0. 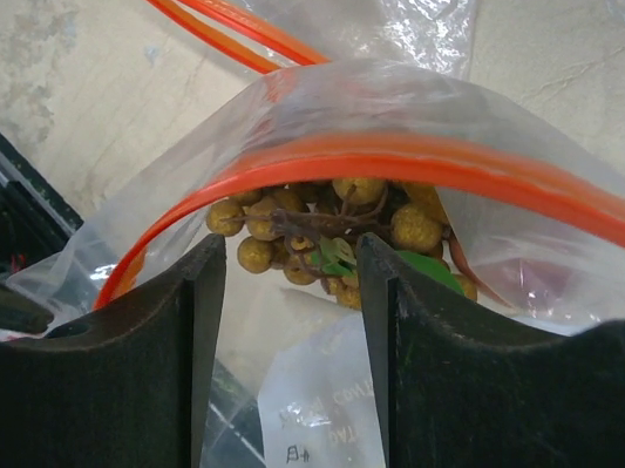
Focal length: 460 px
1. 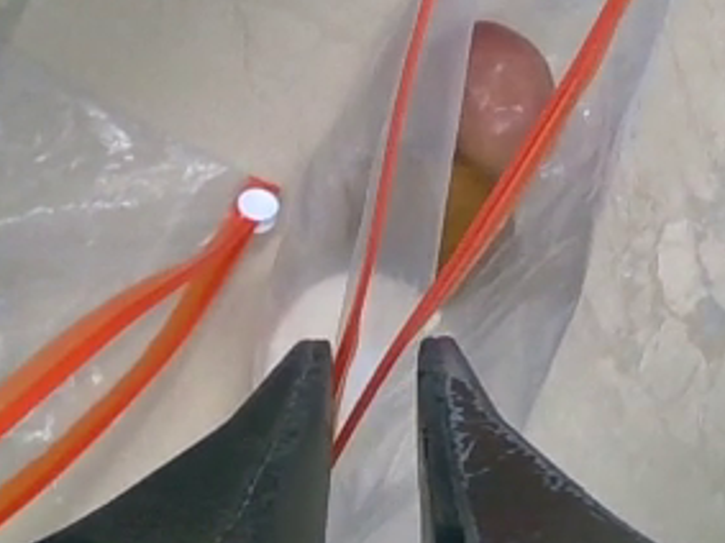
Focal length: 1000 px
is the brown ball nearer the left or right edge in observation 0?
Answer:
right
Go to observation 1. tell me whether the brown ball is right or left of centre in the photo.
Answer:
right
